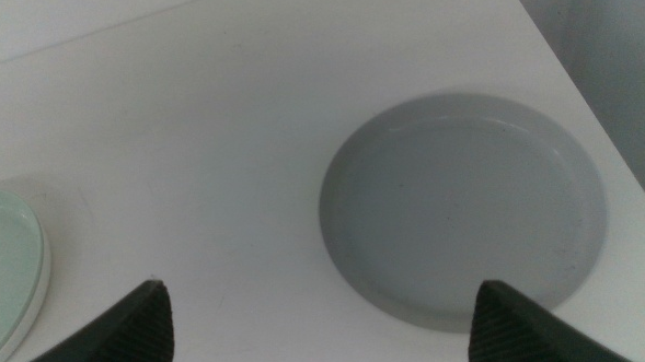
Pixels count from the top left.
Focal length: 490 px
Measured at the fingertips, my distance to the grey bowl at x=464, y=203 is 26.6 centimeters.
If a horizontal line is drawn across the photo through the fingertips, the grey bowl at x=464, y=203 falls above it.
